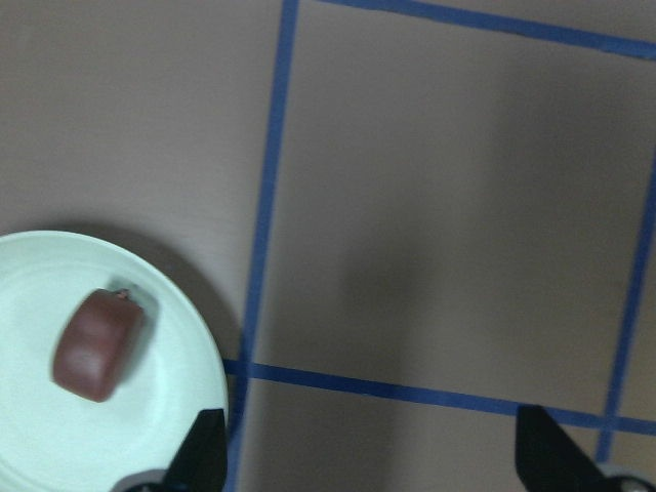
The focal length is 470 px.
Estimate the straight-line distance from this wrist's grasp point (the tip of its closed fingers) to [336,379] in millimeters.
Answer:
153

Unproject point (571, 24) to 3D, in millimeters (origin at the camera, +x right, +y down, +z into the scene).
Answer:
(148, -137, 293)

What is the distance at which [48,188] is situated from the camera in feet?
0.981

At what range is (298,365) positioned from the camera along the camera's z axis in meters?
0.310

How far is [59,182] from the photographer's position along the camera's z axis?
0.980ft

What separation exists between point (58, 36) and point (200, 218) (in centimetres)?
14.1

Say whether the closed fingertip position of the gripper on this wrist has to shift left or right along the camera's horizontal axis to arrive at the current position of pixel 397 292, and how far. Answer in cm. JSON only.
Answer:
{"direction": "right", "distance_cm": 3.0}

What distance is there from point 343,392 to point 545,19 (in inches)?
10.53

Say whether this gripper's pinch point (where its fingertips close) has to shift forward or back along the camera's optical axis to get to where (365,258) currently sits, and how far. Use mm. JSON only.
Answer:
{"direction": "forward", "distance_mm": 144}

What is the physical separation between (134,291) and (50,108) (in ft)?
0.412

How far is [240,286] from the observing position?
30.5 cm

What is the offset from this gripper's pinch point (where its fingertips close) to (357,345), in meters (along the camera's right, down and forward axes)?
(0.004, 0.007, 0.148)

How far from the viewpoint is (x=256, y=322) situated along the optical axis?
0.307m

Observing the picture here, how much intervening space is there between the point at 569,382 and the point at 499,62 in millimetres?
212

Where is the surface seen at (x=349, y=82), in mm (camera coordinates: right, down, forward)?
(10, -101, 295)

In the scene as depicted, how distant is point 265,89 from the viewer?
295 millimetres

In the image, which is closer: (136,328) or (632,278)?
(136,328)

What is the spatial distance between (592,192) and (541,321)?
8.9cm

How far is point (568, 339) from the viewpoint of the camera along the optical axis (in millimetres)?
309

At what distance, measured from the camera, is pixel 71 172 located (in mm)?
298

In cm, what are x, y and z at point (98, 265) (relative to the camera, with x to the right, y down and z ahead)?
(-14.6, 1.3, 29.6)

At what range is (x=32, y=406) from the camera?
0.308m

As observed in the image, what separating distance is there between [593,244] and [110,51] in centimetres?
32.8
